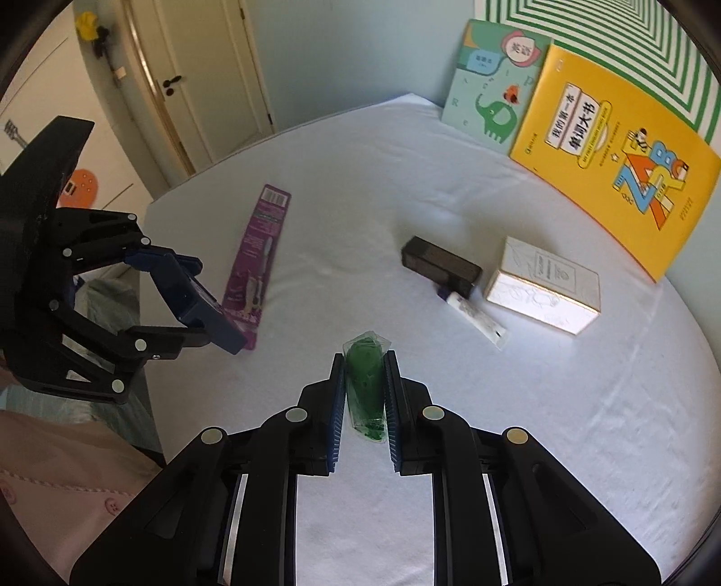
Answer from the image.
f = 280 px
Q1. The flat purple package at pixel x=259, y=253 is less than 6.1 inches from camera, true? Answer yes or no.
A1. no

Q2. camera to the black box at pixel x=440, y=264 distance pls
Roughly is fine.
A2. 10 inches

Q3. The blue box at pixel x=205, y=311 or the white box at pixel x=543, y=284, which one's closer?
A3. the blue box

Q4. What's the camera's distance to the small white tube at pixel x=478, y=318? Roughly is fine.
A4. 9 inches

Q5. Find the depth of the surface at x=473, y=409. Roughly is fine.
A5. 8 inches

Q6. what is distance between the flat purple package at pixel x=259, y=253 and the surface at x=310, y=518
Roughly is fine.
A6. 11 inches

